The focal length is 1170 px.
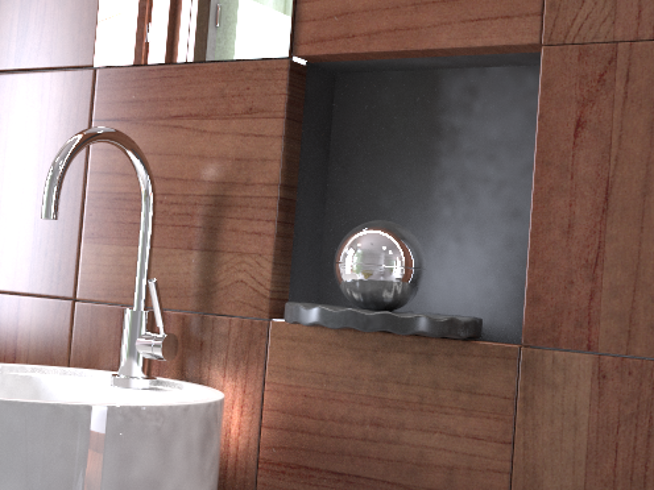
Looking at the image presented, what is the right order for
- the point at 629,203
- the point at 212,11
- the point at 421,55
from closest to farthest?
the point at 629,203
the point at 421,55
the point at 212,11

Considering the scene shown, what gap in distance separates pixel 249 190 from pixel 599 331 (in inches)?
18.2

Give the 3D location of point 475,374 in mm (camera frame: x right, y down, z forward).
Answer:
(157, 138, 1259)

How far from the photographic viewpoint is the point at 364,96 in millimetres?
1488

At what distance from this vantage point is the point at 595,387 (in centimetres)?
119

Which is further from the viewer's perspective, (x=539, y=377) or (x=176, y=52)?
(x=176, y=52)

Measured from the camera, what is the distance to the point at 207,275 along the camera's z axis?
1451 mm

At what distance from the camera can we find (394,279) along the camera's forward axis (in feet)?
4.16

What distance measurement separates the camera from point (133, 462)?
1.14 metres

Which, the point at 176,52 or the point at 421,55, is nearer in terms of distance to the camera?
the point at 421,55

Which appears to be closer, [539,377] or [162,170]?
[539,377]

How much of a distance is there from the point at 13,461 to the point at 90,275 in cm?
49

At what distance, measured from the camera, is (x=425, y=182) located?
144 cm

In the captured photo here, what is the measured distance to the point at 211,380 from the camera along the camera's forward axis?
144 cm

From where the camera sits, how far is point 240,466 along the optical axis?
140 centimetres

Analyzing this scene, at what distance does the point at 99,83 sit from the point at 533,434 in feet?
2.46

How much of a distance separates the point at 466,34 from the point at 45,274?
2.22ft

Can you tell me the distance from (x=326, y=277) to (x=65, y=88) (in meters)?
0.46

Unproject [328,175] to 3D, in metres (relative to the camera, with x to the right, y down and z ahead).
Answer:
(0.00, -0.09, 1.51)

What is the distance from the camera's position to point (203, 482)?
1.24m

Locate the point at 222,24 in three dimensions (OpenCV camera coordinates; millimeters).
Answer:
(-132, -278, 1462)

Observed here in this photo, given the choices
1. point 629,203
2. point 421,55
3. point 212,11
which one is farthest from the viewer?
point 212,11

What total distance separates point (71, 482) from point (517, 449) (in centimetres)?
46
